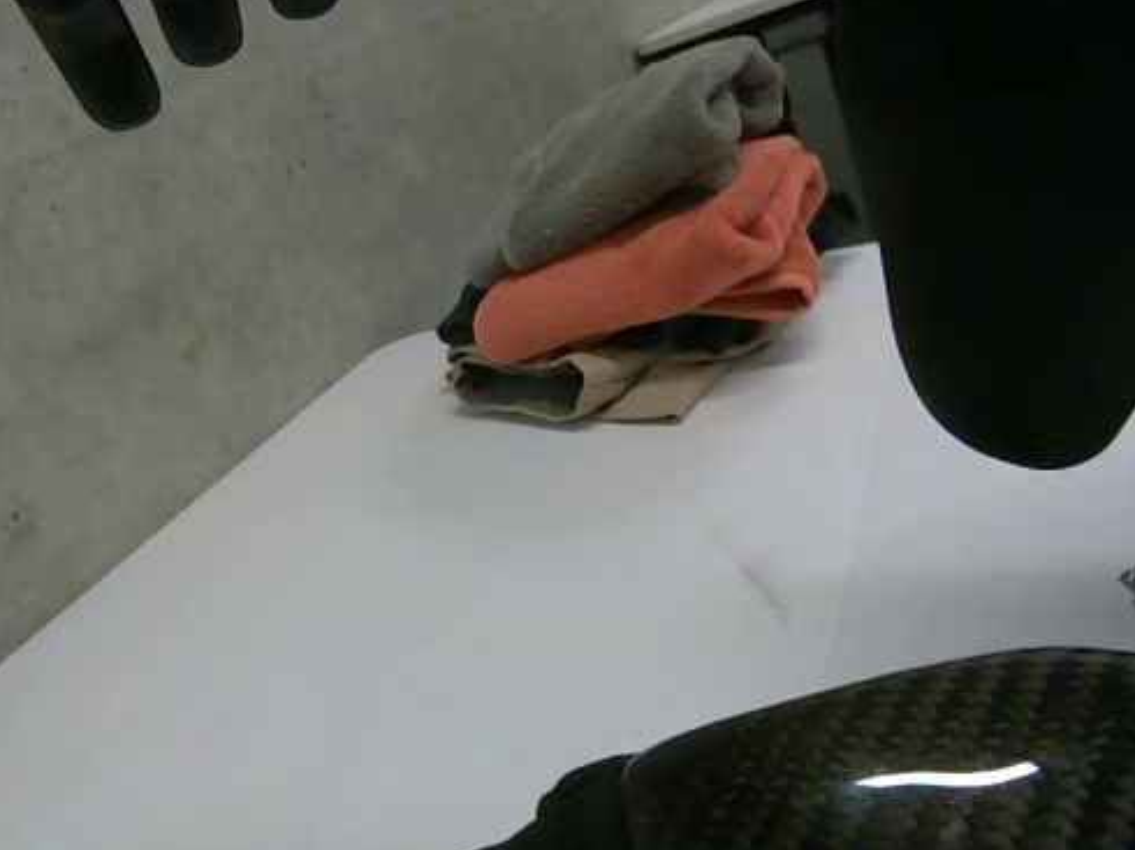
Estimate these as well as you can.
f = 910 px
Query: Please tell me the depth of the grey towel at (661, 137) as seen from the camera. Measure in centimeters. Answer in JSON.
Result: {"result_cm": 54.5}
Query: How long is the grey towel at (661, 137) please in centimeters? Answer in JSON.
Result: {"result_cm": 20.8}
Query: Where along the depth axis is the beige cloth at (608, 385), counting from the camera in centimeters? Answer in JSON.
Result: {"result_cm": 58.5}
